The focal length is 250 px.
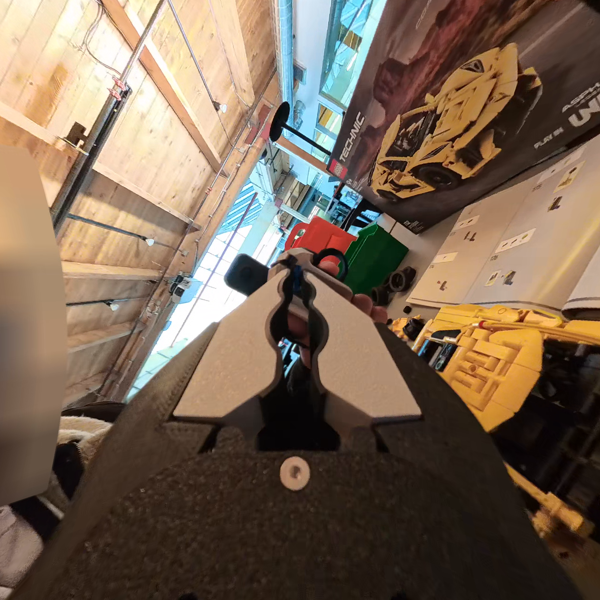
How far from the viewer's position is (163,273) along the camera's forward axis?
4.865 metres

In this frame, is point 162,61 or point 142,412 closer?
point 142,412

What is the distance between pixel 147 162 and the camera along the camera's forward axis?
3487 millimetres

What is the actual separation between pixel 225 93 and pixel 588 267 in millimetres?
5513

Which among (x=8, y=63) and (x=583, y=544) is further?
(x=8, y=63)

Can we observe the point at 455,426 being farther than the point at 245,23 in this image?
No

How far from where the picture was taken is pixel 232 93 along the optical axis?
440.7cm

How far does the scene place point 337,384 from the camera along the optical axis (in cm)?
7.2

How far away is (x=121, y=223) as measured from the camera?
144.00 inches

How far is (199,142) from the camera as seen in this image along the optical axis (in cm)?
416.4

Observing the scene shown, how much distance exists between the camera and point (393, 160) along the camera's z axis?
445 mm

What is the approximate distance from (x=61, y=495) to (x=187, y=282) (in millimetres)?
5160

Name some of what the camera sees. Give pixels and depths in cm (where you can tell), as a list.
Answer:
- small blue pin (295, 278)
- open instruction booklet (505, 253): 27.8 cm
- half-built yellow car (487, 353): 16.0 cm

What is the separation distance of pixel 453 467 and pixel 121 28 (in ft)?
12.309

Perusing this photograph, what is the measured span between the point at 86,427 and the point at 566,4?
65.4cm

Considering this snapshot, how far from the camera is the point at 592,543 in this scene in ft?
0.384

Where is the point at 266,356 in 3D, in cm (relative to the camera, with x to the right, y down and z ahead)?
(-1.1, 1.8, 8.1)

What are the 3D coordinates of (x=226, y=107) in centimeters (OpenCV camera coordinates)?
(-119.7, -314.8, 411.3)
